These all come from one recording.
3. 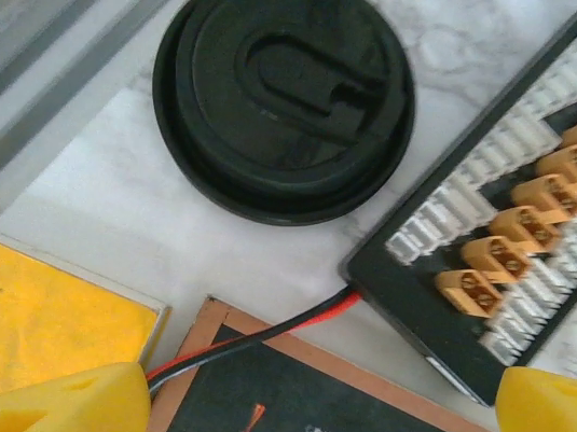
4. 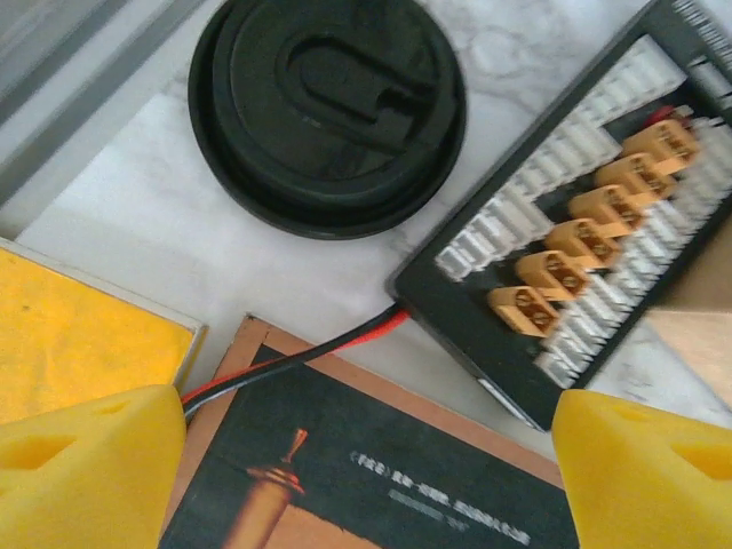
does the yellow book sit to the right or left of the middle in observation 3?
left
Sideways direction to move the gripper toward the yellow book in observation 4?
left
